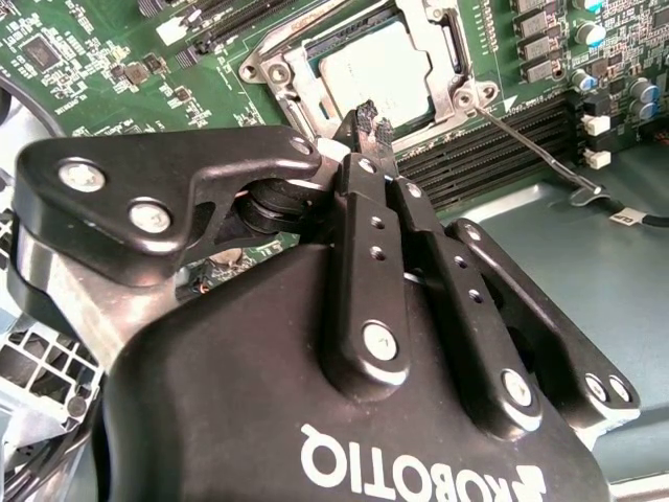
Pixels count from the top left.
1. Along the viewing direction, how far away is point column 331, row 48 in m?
~0.169 m
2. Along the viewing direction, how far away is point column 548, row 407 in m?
~0.072 m
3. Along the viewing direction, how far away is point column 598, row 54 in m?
~0.179 m
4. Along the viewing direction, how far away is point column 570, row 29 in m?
~0.171 m
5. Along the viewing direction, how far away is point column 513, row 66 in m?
~0.181 m
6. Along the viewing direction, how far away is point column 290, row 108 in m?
~0.184 m
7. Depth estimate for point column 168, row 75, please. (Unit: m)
~0.177 m
